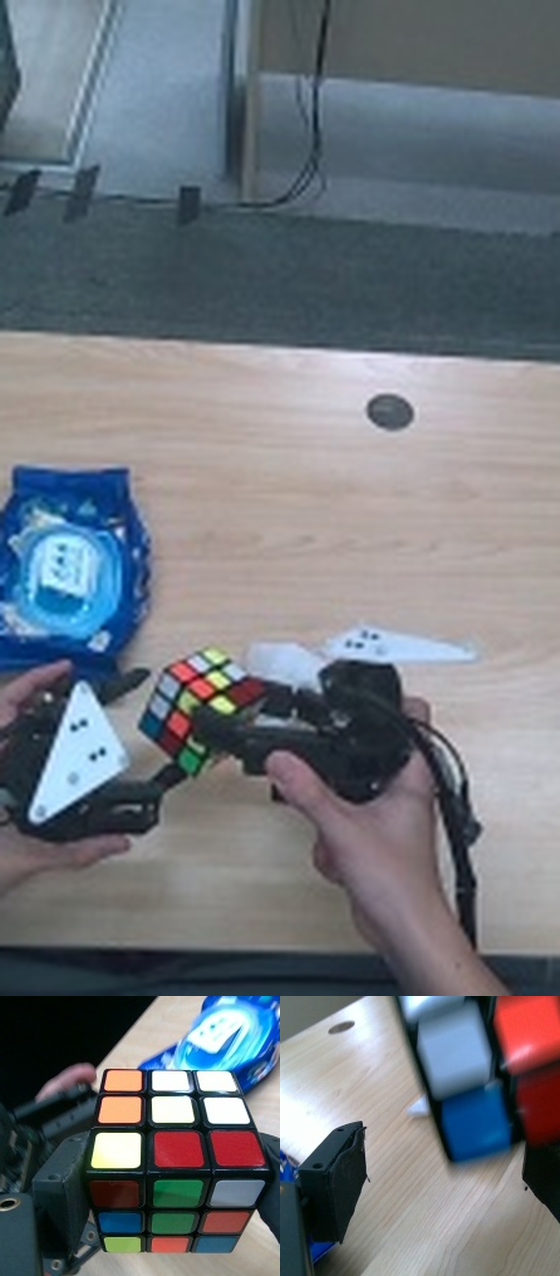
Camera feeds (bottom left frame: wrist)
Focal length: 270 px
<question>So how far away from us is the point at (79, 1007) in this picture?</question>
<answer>I'd say 69.6cm.</answer>
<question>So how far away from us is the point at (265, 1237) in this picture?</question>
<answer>I'd say 17.3cm.</answer>
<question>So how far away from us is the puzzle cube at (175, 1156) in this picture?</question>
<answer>I'd say 8.5cm.</answer>
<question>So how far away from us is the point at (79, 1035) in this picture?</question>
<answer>I'd say 70.9cm.</answer>
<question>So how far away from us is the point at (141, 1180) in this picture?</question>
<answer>I'd say 8.2cm.</answer>
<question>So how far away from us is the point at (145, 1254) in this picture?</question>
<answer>I'd say 22.2cm.</answer>
